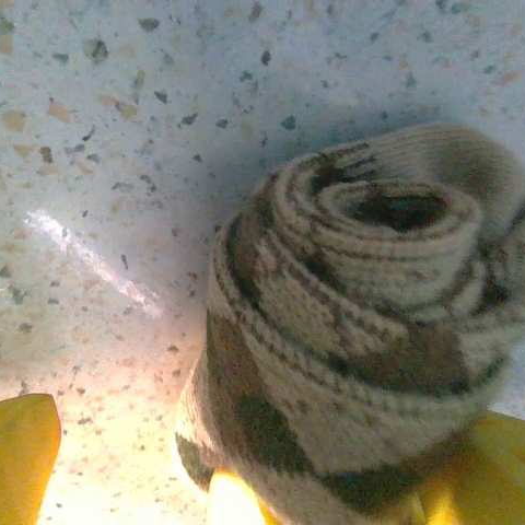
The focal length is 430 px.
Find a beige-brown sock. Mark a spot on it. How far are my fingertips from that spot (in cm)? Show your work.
Where the fingertips would meet: pixel (229, 418), depth ≈ 9.3 cm
Beige-brown sock: pixel (366, 329), depth ≈ 6.1 cm
Forward = object depth - fingertip depth = 6.1 - 9.3 = -3.2 cm
Right of the fingertips ≈ 1.9 cm
Down from the fingertips ≈ -2.4 cm
Total distance = √(forward² + right² + down²) = √((-3.2)² + 1.9² + (-2.4)²) = 4.4 cm
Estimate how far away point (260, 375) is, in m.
0.07
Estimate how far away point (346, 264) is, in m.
0.06
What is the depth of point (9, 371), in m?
0.10
